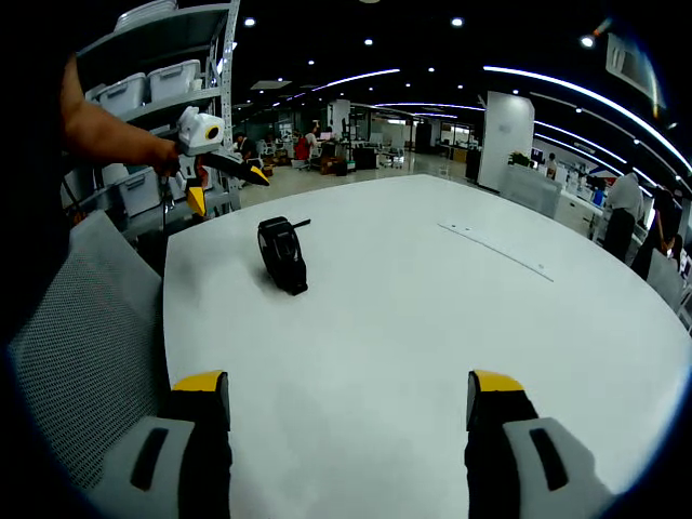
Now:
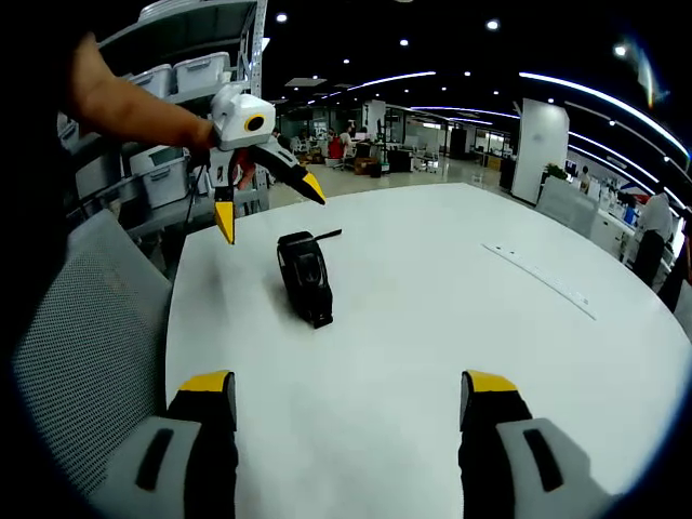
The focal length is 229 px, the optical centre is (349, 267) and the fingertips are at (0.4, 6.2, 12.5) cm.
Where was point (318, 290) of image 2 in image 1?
[294, 262]
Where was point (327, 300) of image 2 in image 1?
[302, 270]
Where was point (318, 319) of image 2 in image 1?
[295, 287]
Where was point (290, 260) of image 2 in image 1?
[269, 238]
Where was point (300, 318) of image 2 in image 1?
[279, 289]
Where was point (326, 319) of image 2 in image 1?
[302, 286]
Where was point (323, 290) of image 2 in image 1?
[298, 262]
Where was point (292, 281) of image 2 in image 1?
[272, 258]
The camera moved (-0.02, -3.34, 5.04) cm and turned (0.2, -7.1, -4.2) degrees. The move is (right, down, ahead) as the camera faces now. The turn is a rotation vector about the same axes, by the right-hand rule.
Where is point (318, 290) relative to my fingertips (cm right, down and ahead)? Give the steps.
Match in image 1: (294, 262)
Lens distortion: small
Corrected for the turn = (294, 262) rotated by (-0.2, 7.1, 4.2) degrees = (324, 260)
Parallax in y = 260 − 290 = -30 px
Pixels from centre = 260 − 267 = -7 px
Depth = (focal length × move down − pixels from centre × move ahead) ÷ parallax = (229 × (-3.34) − (-7) × 5.04) ÷ (-30) = (-764.86 − (-35.28)) ÷ (-30) = -729.58 ÷ (-30) = 24.3 cm
Right of the camera = (x − centre x) × depth ÷ focal length = (318 − 349) × 24.3 ÷ 229 = -3.3 cm
Down from the camera = (y − centre y) × depth ÷ focal length = (290 − 267) × 24.3 ÷ 229 = 2.4 cm
Offset = (right, down, depth) − fingertips = (-3.3, 2.4, 24.3) − (0.4, 6.2, 12.5) = (-3.7, -3.8, 11.8) cm
Between the fingers? no
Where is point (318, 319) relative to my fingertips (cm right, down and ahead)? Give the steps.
Match in image 1: (295, 287)
Lens distortion: small
Corrected for the turn = (295, 287) rotated by (-0.2, 7.1, 4.2) degrees = (323, 284)
Parallax in y = 284 − 319 = -35 px
Pixels from centre = 284 − 267 = 17 px
Depth = (focal length × move down − pixels from centre × move ahead) ÷ parallax = (229 × (-3.34) − 17 × 5.04) ÷ (-35) = (-764.86 − 85.68) ÷ (-35) = -850.54 ÷ (-35) = 24.3 cm
Right of the camera = (x − centre x) × depth ÷ focal length = (318 − 349) × 24.3 ÷ 229 = -3.3 cm
Down from the camera = (y − centre y) × depth ÷ focal length = (319 − 267) × 24.3 ÷ 229 = 5.5 cm
Offset = (right, down, depth) − fingertips = (-3.3, 5.5, 24.3) − (0.4, 6.2, 12.5) = (-3.7, -0.7, 11.8) cm
Between the fingers? no
